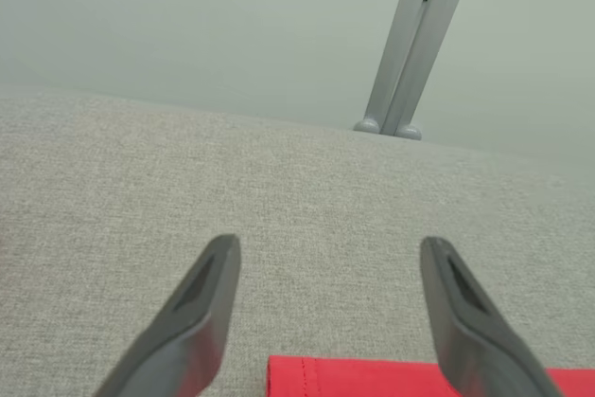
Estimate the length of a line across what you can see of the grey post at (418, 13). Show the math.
Real span: about 7.4 cm
Edge pixels: (396, 6), (449, 23)
Span in the image = sqrt((449 - 396)^2 + (23 - 6)^2) = 56 px
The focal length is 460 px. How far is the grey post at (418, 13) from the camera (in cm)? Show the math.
Distance = focal length * real span / span in the image = 460 * 7.4 / 56 = 60.8 cm
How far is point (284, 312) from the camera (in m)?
0.209
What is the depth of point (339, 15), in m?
0.586
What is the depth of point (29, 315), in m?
0.183
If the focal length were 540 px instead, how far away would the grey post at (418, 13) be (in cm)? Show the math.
Distance = focal length * real span / span in the image = 540 * 7.4 / 56 = 71.4 cm
